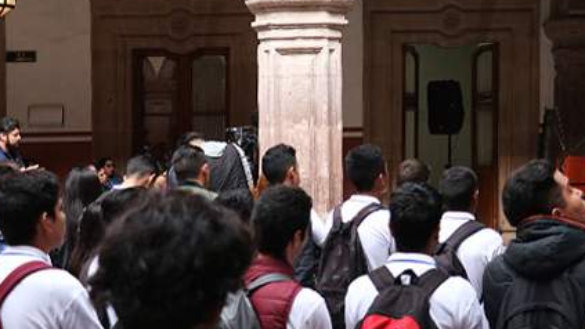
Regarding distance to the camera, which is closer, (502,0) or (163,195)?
(163,195)

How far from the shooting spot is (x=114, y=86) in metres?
13.7

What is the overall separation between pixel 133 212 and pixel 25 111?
11.9 m

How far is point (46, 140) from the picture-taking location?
13.6 meters

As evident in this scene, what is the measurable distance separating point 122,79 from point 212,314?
39.3 feet

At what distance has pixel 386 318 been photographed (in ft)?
10.8

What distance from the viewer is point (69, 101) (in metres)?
13.7

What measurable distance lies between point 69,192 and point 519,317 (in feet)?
9.13

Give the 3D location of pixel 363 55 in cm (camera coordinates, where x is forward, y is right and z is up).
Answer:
(1332, 74, 114)

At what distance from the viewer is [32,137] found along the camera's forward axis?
13604 millimetres

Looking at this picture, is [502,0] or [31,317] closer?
[31,317]

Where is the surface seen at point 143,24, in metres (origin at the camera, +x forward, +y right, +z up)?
(13.60, -1.57, 1.48)

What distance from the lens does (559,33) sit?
12.6m

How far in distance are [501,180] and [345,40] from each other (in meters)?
2.20

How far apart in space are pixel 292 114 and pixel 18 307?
5277 mm

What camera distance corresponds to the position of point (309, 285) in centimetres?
532

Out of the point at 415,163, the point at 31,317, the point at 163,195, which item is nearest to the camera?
the point at 163,195

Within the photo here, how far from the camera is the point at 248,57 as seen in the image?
13588mm

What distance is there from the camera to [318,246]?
5482 mm

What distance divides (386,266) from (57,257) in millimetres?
2580

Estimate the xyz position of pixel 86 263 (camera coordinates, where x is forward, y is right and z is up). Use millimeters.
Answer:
(4083, -651, -314)

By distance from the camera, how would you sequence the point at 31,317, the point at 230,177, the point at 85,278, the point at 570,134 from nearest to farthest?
the point at 31,317, the point at 85,278, the point at 230,177, the point at 570,134

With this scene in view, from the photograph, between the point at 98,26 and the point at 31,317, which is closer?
the point at 31,317
